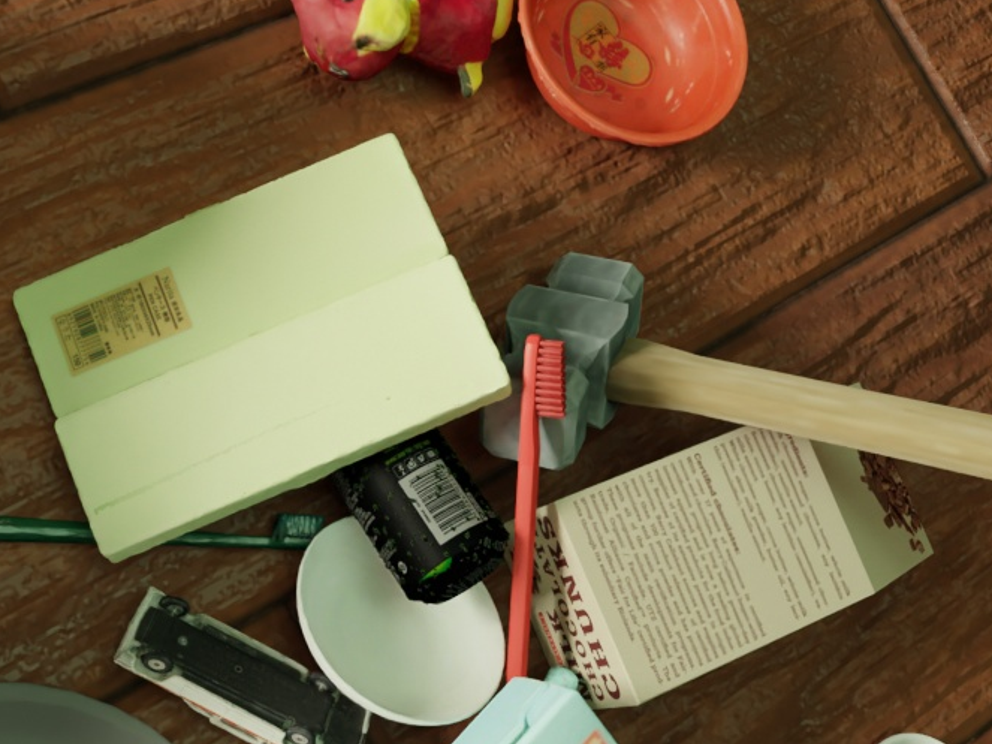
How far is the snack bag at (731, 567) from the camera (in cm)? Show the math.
Opposite edges: (534, 635), (888, 467)
True size ≈ 18.9 cm
Size in pixels = √((888 - 534)² + (635 - 467)²) = 392 px
Focal length ≈ 1370 px
Depth = focal length × true size / size in pixels = 1370 × 18.9 / 392 = 66.1 cm
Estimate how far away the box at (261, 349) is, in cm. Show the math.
Opposite edges: (55, 433), (456, 261)
True size ≈ 18.7 cm
Size in pixels = √((456 - 55)² + (433 - 261)²) = 436 px
Depth = focal length × true size / size in pixels = 1370 × 18.7 / 436 = 58.8 cm
